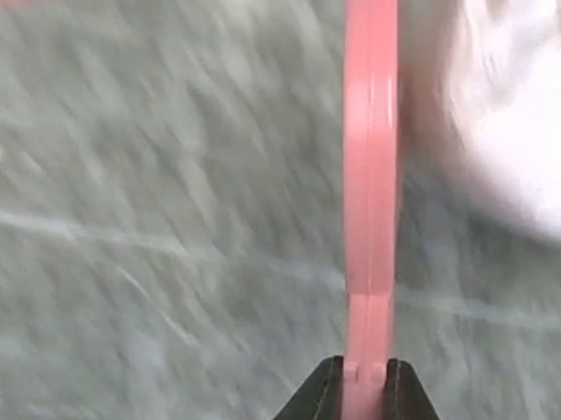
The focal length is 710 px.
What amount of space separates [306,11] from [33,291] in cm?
15.6

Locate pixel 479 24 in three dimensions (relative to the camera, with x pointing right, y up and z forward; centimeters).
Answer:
(5.5, 5.1, 19.6)

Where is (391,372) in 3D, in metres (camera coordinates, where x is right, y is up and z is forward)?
(0.020, -0.030, 0.128)

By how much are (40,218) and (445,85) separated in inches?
6.72

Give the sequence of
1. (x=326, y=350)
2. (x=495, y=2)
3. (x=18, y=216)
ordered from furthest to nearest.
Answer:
(x=326, y=350) → (x=18, y=216) → (x=495, y=2)

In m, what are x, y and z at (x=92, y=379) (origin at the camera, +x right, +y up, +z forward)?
(-0.077, -0.071, 0.300)

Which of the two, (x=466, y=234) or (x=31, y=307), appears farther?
(x=466, y=234)

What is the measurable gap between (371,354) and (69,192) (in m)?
0.19

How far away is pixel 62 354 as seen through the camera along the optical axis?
297mm

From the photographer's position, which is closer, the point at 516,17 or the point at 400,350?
the point at 516,17

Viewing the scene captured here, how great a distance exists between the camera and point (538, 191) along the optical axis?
17.6 centimetres

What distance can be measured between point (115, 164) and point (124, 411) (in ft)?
0.34

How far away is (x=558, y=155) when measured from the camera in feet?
0.59

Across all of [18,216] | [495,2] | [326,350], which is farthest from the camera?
[326,350]

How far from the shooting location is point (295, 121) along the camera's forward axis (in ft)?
0.99

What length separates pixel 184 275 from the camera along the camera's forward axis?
0.30m

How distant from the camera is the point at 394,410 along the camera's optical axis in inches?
4.21

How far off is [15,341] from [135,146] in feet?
0.30

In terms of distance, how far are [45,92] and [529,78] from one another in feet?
0.59

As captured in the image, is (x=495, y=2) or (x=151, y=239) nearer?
(x=495, y=2)

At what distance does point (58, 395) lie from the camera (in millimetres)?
299

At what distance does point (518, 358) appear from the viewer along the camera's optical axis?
0.33m

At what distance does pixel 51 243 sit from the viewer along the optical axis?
29.2cm
